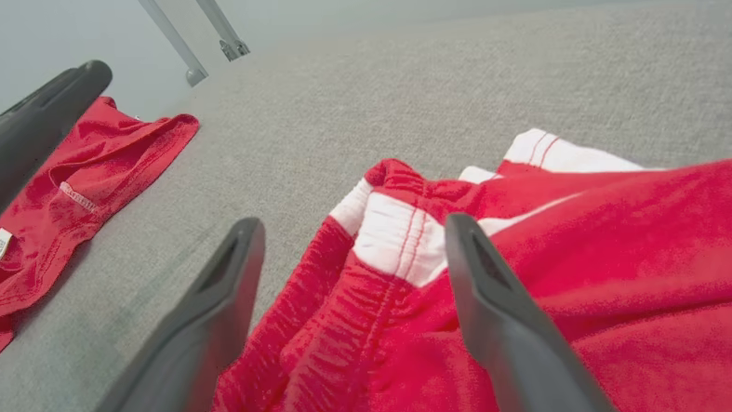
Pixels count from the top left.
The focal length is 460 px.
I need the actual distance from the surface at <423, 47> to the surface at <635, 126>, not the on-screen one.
Somewhere around 18cm.
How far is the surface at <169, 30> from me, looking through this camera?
97cm, roughly.
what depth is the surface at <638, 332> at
I'd estimate 10cm.
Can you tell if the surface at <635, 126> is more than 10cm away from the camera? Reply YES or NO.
YES.
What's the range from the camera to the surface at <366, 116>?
The camera is 29cm from the surface at <366, 116>.
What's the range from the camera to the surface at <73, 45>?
Around 84cm.
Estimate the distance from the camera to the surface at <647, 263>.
The depth is 11cm.
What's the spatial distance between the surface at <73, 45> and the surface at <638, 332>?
Around 103cm.
